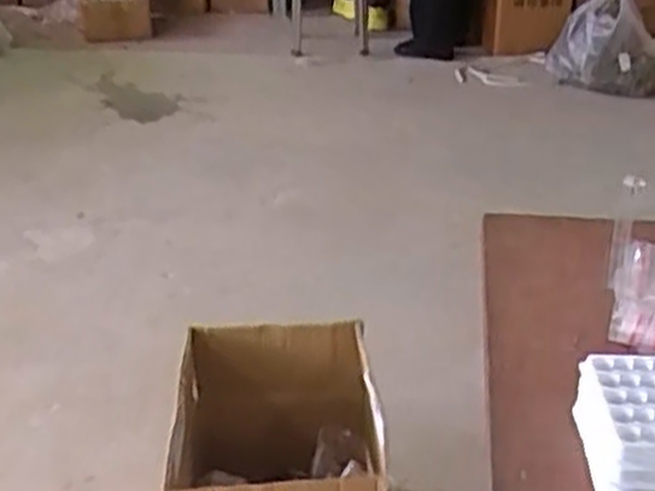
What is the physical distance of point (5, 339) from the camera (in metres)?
2.09

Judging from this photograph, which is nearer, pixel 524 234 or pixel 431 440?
pixel 524 234

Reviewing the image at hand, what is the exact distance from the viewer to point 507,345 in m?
0.64

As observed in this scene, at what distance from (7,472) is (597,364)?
1.41 meters

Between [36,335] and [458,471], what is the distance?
1.00 metres

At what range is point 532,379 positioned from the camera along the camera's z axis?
60.0 cm

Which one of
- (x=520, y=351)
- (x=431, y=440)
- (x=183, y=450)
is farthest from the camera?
(x=431, y=440)

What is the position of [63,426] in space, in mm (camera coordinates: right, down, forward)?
(-486, 334, 1764)

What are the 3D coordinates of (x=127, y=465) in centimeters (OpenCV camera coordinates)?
(-33.9, 37.4, 161.9)

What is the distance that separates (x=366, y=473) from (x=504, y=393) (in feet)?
1.92

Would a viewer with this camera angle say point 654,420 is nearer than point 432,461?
Yes

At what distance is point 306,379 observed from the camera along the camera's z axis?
1457 mm

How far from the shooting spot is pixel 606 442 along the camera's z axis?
1.601 ft

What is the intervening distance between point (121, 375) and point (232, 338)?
0.48m

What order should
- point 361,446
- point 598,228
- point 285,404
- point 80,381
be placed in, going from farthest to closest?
point 80,381 > point 285,404 > point 361,446 > point 598,228

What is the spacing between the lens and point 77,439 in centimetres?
172.0

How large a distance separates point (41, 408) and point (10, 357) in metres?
0.22

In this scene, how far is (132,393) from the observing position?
5.836 ft

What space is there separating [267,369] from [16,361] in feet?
2.41

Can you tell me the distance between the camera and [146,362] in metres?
1.86

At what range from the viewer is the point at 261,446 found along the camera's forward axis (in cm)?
150.4

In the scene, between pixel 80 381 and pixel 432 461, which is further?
pixel 80 381

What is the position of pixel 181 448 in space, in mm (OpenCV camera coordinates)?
(-204, 286, 1335)
